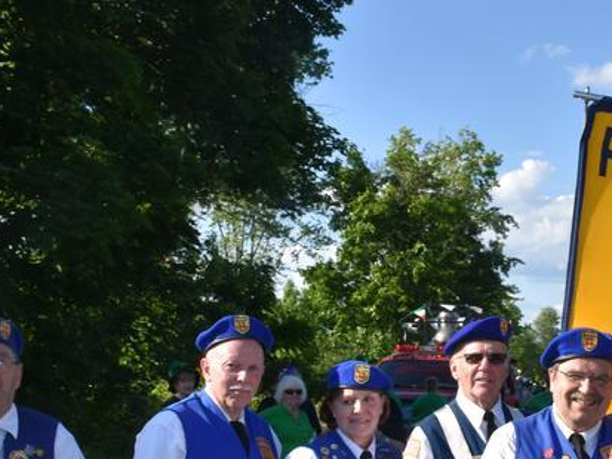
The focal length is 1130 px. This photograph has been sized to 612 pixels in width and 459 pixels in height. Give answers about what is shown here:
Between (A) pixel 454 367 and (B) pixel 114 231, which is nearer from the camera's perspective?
(A) pixel 454 367

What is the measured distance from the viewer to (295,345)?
18.7m

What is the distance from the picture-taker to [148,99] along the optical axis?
13139 mm

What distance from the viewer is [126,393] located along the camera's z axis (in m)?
14.2

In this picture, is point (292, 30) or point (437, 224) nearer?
point (292, 30)

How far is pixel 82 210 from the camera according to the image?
10.8 meters

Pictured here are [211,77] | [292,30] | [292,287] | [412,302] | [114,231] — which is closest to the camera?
[114,231]

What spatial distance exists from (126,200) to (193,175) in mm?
1527

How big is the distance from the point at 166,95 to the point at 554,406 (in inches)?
460

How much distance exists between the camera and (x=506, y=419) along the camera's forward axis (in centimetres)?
409

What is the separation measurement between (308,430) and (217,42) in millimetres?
7567

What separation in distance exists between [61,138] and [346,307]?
3379 centimetres

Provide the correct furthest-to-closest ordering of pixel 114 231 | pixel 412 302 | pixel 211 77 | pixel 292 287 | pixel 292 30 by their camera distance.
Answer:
pixel 292 287 > pixel 412 302 > pixel 292 30 > pixel 211 77 > pixel 114 231

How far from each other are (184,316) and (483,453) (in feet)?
38.7

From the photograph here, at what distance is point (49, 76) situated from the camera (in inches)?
465

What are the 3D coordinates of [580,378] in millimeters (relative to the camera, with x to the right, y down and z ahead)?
(879, 477, 3545)

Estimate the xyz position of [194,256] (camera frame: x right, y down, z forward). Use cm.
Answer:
(-151, 40, 1607)

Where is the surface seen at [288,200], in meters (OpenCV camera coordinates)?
(-0.25, -0.44, 17.92)

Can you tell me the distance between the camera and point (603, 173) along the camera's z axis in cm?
431

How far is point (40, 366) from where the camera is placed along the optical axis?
484 inches

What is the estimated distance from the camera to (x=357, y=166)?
153ft

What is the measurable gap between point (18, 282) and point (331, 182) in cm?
757

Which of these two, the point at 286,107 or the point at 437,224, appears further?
the point at 437,224
